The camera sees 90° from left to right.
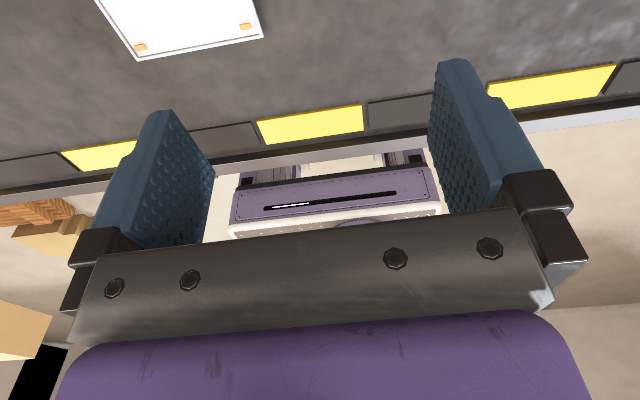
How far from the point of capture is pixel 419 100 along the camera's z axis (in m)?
0.639

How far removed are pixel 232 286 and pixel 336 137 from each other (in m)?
0.684

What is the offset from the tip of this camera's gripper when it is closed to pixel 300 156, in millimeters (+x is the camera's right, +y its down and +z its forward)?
(-41, -71, 613)

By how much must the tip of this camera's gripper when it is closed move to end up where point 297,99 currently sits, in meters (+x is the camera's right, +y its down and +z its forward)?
(-0.040, -0.171, 0.512)

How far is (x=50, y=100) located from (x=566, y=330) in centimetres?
654.9

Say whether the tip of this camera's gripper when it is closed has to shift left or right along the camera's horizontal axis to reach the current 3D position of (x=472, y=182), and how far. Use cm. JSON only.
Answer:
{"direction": "right", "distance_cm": 4.6}

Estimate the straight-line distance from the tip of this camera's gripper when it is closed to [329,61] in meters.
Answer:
0.497

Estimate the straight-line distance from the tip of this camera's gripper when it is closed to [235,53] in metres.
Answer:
0.505

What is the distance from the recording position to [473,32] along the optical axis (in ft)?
1.765

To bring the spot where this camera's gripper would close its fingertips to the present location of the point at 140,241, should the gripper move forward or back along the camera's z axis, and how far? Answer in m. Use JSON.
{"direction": "back", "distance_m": 0.034}

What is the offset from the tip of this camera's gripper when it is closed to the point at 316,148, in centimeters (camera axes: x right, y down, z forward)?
(-0.3, -8.8, 60.4)

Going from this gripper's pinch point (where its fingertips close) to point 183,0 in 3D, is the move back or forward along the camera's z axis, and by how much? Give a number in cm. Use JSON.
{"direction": "forward", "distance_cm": 34.8}

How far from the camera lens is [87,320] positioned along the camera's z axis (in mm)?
67

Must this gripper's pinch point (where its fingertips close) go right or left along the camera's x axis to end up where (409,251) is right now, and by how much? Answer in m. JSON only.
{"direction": "right", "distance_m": 0.022}

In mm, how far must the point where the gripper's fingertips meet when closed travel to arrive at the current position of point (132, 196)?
67

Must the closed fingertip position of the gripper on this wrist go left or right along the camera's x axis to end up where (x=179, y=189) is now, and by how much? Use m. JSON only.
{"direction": "left", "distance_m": 0.046}

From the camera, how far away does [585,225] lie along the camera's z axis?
2.883 meters

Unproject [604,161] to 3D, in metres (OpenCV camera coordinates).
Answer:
(1.909, -0.258, 2.151)

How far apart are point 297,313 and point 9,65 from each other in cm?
78.3

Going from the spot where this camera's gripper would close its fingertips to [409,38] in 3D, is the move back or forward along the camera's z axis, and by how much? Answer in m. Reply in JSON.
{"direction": "forward", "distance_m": 0.416}
